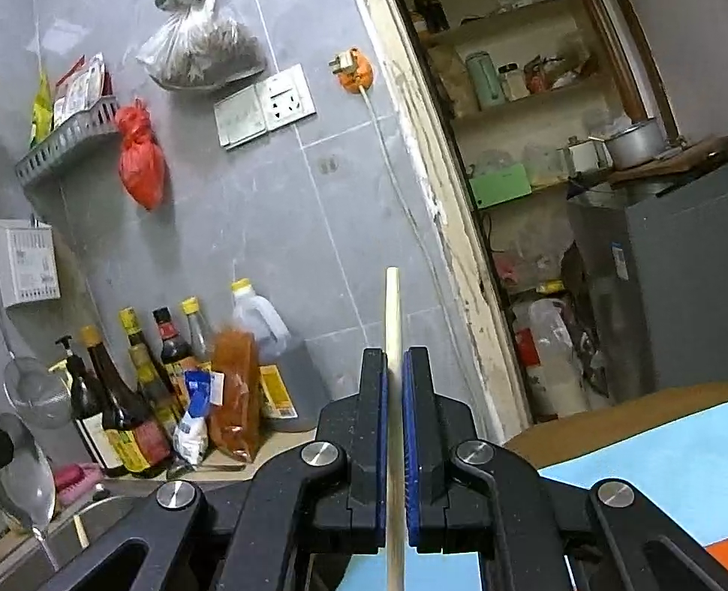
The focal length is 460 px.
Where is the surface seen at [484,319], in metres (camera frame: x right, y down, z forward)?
(0.186, 0.039, 0.700)

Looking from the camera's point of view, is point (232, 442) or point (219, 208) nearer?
point (232, 442)

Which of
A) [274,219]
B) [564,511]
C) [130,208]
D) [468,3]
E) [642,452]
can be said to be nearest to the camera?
[564,511]

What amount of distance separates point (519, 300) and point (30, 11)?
1867 mm

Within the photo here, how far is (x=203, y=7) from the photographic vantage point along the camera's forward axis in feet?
1.952

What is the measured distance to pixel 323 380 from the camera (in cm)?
78.1

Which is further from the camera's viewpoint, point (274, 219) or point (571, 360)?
point (571, 360)

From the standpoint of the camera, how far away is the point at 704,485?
27.4cm

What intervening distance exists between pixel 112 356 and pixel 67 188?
1.223 ft

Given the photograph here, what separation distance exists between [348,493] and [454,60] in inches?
78.47

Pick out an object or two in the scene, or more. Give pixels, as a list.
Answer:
- upright wooden chopstick (394,309)

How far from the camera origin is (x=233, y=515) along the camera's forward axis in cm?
7.3

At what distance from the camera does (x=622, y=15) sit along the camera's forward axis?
1.360 metres

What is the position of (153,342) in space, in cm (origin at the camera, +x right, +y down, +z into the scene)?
(-41.7, 10.1, 85.0)

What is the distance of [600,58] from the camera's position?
157.6cm

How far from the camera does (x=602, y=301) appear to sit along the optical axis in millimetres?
1313

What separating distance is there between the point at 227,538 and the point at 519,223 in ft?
6.343

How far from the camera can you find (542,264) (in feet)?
5.819
